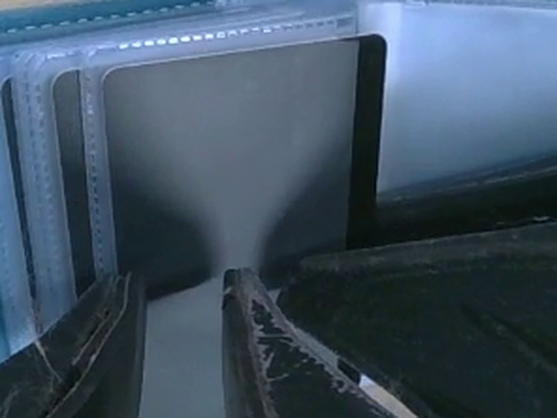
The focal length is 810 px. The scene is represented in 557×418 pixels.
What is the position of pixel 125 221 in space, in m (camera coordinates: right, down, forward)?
(-0.029, 0.002, 0.149)

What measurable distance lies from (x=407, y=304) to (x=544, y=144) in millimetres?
47

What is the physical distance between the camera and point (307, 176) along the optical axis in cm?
15.8

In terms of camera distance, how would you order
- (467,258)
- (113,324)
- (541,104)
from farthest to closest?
(541,104)
(467,258)
(113,324)

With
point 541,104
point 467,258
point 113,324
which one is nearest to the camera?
point 113,324

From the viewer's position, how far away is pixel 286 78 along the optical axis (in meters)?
0.149

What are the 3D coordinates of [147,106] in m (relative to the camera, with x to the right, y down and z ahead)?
(-0.023, -0.018, 0.141)

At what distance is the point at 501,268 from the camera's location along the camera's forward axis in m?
0.135

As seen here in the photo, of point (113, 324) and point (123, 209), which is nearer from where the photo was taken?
point (113, 324)

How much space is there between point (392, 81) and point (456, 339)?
0.049 m

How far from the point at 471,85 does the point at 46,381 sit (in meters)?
0.101

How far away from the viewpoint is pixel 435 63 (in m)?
0.154

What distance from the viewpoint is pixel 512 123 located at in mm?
161

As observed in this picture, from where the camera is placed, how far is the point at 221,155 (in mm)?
150

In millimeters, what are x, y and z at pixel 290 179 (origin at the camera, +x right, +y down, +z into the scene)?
(2, -6, 157)

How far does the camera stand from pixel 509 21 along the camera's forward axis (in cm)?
15.3

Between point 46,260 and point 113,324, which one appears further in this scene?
point 46,260

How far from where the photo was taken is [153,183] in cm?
14.8

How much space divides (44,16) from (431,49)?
0.235 feet

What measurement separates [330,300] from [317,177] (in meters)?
0.024

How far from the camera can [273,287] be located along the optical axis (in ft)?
0.546

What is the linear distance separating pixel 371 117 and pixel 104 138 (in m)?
0.051
